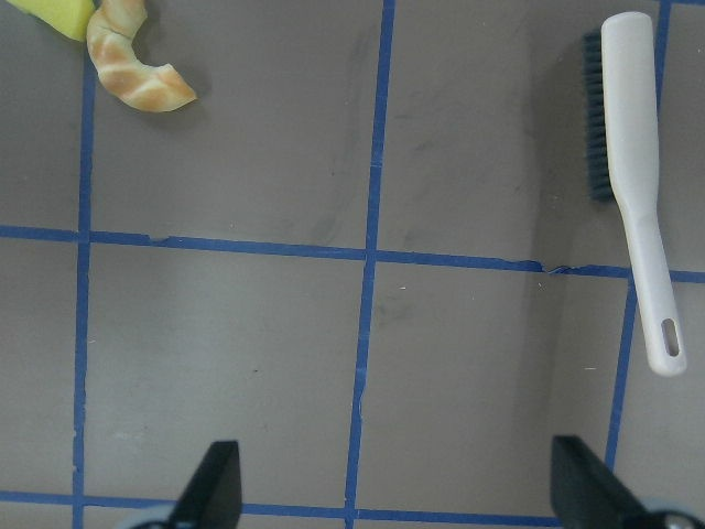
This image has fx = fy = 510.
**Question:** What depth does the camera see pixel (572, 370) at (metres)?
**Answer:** 0.465 metres

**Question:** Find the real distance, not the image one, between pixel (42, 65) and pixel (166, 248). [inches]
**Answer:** 7.2 inches

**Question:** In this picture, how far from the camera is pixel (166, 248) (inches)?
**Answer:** 17.3 inches

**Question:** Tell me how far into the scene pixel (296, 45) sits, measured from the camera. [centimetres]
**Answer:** 42.7 centimetres

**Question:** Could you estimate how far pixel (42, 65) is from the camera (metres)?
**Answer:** 0.423 metres

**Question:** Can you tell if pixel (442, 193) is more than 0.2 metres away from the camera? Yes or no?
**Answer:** Yes

